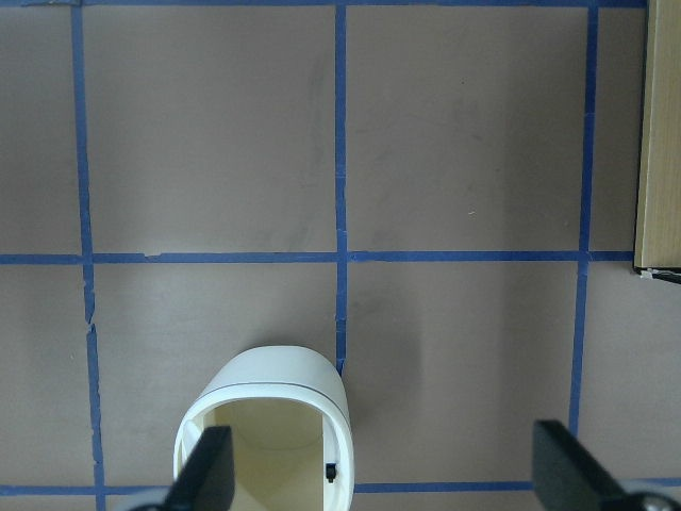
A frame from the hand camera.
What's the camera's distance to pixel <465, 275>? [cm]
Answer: About 47.6 cm
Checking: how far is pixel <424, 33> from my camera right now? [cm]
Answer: About 44.9 cm
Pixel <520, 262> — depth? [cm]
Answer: About 47.5 cm
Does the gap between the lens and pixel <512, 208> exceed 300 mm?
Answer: Yep
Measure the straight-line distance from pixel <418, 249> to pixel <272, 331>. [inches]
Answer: About 6.4 in
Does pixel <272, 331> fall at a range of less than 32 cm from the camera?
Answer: Nope
